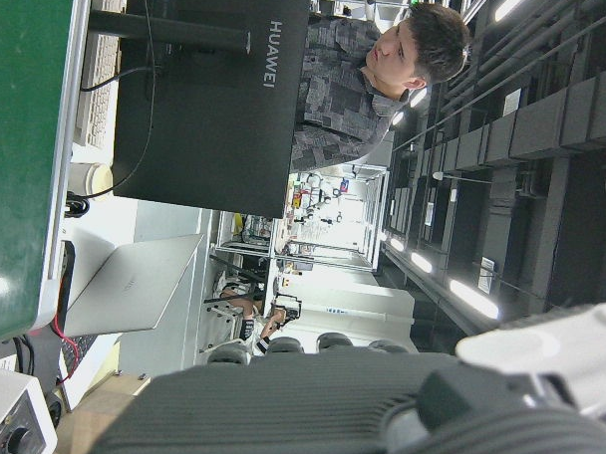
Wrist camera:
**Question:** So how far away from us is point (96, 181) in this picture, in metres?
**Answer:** Looks like 0.763m.

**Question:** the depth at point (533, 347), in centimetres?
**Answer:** About 9.1cm from the camera.

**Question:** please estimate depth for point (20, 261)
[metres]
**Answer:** Roughly 0.325m from the viewpoint.

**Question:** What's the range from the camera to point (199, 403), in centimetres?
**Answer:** 9.1cm from the camera.

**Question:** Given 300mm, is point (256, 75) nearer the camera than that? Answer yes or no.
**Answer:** no

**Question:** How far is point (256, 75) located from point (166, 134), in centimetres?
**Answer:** My estimate is 18.4cm.

